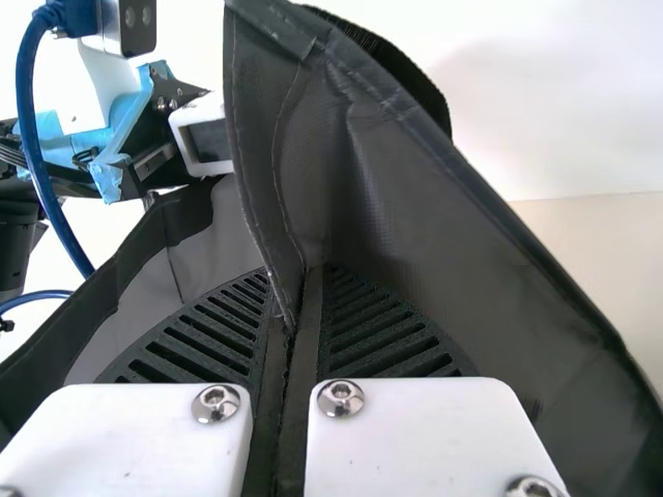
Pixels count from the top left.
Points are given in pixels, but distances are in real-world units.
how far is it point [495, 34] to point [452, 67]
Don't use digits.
Five centimetres
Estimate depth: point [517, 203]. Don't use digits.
Forty-six centimetres
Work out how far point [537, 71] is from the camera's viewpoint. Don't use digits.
Thirty centimetres
